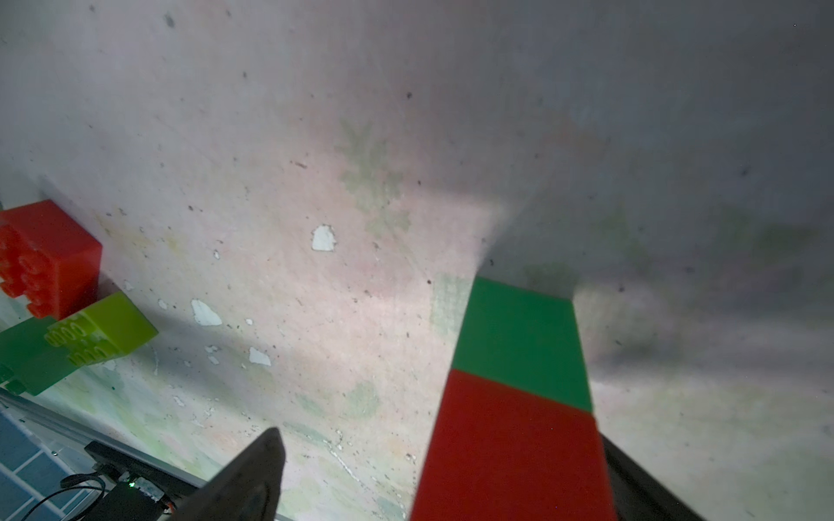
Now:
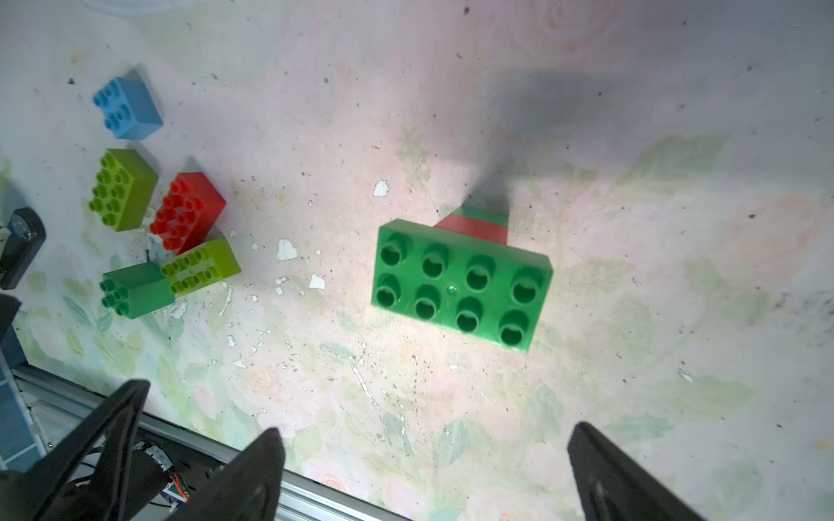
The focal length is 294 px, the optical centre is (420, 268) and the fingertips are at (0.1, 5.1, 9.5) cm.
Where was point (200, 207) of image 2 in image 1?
[51, 265]
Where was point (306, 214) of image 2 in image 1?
[216, 269]
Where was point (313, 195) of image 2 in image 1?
[218, 242]
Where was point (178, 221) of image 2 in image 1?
[30, 283]
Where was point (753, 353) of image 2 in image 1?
out of view
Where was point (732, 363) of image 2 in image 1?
out of view
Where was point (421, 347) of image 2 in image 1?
[419, 448]
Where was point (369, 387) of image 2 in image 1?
[355, 472]
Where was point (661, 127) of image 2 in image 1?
out of view
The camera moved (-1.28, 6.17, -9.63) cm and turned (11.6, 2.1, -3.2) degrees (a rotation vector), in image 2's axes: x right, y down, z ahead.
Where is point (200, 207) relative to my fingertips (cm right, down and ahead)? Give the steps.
Match in image 1: (51, 265)
Lens distortion: small
With the camera's turn undone = (51, 265) rotated by (-11.6, -2.1, 3.2) degrees = (16, 304)
Disparity in x = 16 − 200 = -184 px
Pixels from centre = 16 − 420 = -404 px
Depth = (focal length × move right − pixels from centre × move ahead) ÷ disparity = (294 × (-1.28) − (-404) × (-9.63)) ÷ (-184) = (-376.32 − 3890.52) ÷ (-184) = -4266.84 ÷ (-184) = 23.2 cm
Right of the camera ≈ -17.5 cm
Down from the camera ≈ -4.5 cm
Offset = (right, down, depth) − fingertips = (-17.5, -4.5, 23.2) − (0.1, 5.1, 9.5) = (-17.6, -9.6, 13.7) cm
If I closed now, would that point be between the fingertips? no
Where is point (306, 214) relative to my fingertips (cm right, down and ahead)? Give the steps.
Match in image 1: (216, 269)
Lens distortion: small
With the camera's turn undone = (216, 269) rotated by (-11.6, -2.1, 3.2) degrees = (194, 318)
Disparity in x = 194 − 306 = -112 px
Pixels from centre = 194 − 420 = -226 px
Depth = (focal length × move right − pixels from centre × move ahead) ÷ disparity = (294 × (-1.28) − (-226) × (-9.63)) ÷ (-112) = (-376.32 − 2176.38) ÷ (-112) = -2552.7 ÷ (-112) = 22.8 cm
Right of the camera ≈ -9.0 cm
Down from the camera ≈ -3.9 cm
Offset = (right, down, depth) − fingertips = (-9.0, -3.9, 22.8) − (0.1, 5.1, 9.5) = (-9.1, -9.0, 13.3) cm
If I closed now, would that point be between the fingertips? no
